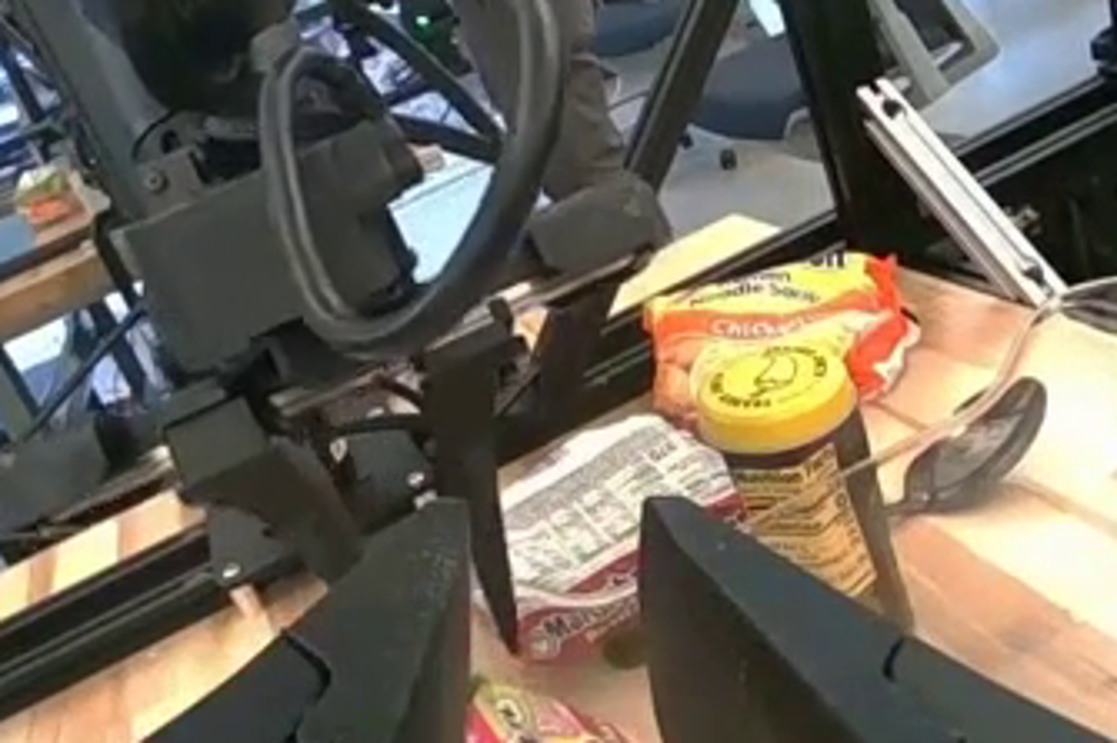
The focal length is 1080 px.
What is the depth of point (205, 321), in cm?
22.4
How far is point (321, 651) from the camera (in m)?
0.072
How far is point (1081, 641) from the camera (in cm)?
34.8
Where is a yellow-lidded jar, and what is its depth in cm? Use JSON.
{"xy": [778, 414], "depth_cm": 33.4}
